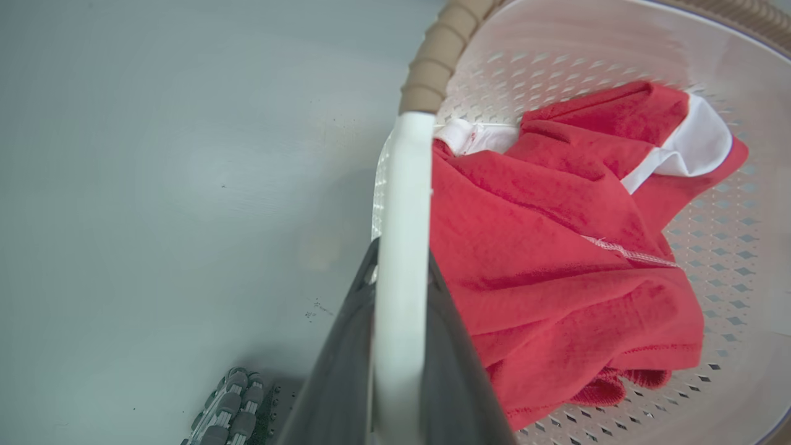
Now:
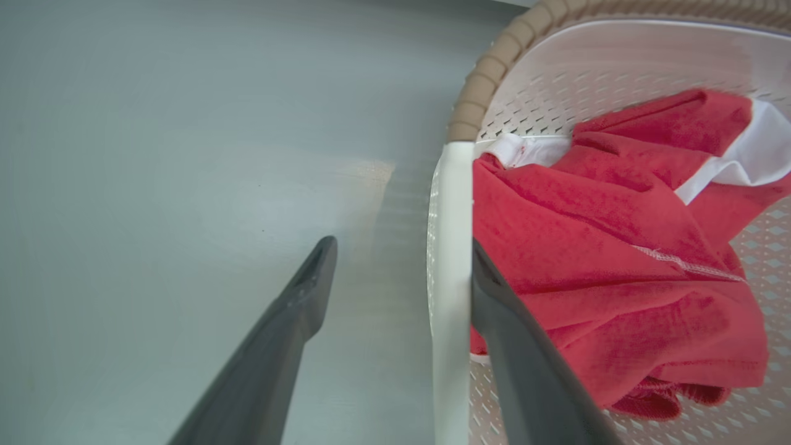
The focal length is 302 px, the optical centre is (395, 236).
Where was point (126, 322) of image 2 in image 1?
[130, 134]
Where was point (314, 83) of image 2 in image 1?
out of view
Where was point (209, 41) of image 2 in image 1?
out of view
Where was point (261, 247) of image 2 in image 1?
[226, 84]
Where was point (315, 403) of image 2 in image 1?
[270, 196]
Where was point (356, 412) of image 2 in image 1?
[299, 204]
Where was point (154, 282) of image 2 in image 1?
[150, 105]
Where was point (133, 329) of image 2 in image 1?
[135, 139]
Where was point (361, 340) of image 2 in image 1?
[299, 154]
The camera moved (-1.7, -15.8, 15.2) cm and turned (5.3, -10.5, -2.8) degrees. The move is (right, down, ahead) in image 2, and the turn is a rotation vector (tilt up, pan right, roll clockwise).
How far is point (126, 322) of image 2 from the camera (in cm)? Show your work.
Match in image 1: (130, 134)
Lens distortion: too large to triangulate
Depth ≈ 22.0 cm
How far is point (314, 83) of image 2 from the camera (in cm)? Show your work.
Match in image 1: out of view, so can't triangulate
Depth ≈ 22.9 cm
